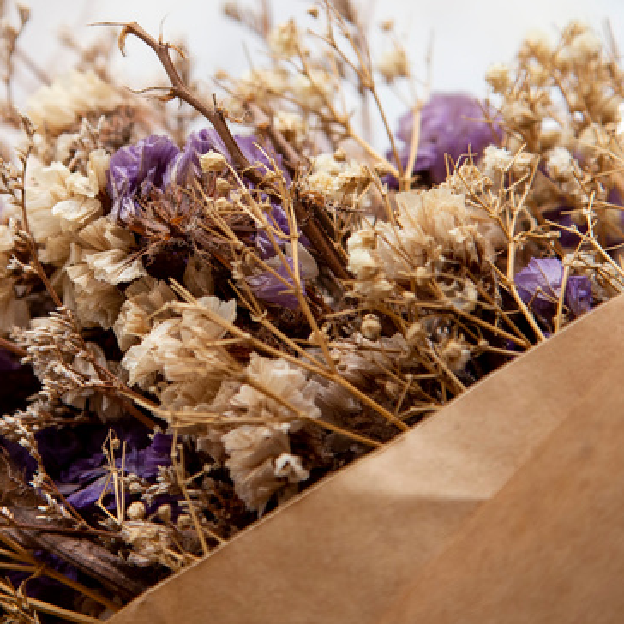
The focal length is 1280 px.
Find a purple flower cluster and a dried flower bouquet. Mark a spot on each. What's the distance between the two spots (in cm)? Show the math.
Purple flower cluster: pixel (184, 168), depth ~ 21.7 cm
Dried flower bouquet: pixel (143, 271), depth ~ 21.7 cm
Gap across the image ~ 1.9 cm
Depth gap = 21.7 - 21.7 = 0.0 cm
Straight-line distance = sqrt(gap across the image**2 + depth gap**2) = sqrt(1.9**2 + 0.0**2) = 1.9 cm
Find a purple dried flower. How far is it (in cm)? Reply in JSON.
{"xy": [90, 460], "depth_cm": 23.5}
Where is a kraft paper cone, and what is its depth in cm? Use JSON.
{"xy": [318, 563], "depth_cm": 18.7}
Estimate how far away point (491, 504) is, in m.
0.185
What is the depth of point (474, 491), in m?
0.187
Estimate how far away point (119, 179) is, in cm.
21.8
